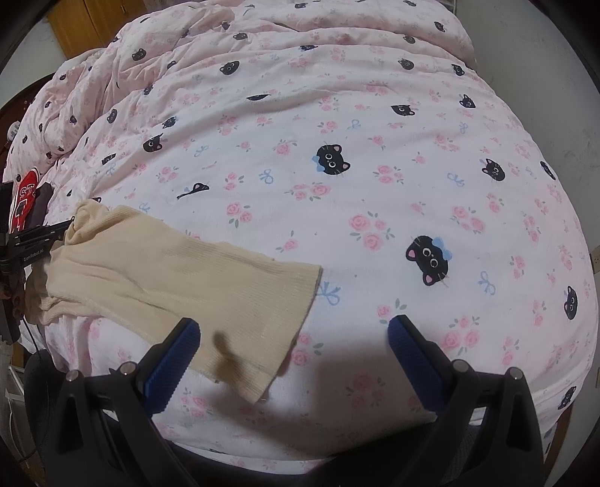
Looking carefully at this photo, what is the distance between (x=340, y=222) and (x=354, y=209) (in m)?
0.02

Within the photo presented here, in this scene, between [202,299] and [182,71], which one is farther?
[182,71]

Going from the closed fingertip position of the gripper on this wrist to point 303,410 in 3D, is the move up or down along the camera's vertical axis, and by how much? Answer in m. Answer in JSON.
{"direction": "down", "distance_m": 0.070}

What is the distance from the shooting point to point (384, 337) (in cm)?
12.7

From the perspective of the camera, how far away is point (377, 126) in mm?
208

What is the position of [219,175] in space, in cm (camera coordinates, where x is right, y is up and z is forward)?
(-7.4, 7.4, 21.1)

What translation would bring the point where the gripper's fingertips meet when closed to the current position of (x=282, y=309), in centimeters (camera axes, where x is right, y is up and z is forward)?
(-0.8, -0.1, 1.2)

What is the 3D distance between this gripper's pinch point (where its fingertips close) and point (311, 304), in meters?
0.02

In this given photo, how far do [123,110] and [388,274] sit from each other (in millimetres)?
514

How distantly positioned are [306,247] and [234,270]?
0.05m

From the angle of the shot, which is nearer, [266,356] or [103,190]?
[266,356]

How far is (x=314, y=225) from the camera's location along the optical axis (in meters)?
0.17

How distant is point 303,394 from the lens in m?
0.13

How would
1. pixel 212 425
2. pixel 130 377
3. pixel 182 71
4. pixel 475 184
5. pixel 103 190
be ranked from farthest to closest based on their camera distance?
pixel 182 71, pixel 103 190, pixel 475 184, pixel 212 425, pixel 130 377

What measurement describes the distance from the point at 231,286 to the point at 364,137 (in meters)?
0.18

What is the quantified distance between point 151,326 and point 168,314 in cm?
1.9

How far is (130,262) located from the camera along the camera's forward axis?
0.16 metres

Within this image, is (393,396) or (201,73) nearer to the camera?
(393,396)

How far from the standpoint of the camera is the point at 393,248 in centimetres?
14.5

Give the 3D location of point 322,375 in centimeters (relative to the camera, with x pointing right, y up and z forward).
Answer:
(1.8, -7.8, 12.8)

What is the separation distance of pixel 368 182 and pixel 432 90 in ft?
0.77

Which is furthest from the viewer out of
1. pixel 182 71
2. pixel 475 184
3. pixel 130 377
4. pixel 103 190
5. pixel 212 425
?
pixel 182 71

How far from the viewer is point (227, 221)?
174 mm

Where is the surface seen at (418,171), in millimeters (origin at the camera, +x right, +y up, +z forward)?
(112, 71, 176)

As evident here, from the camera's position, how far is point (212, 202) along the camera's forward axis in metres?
0.18

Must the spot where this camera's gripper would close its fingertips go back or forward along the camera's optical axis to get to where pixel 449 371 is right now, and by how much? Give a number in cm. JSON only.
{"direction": "back", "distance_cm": 7.0}

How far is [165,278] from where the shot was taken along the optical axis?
0.515 feet
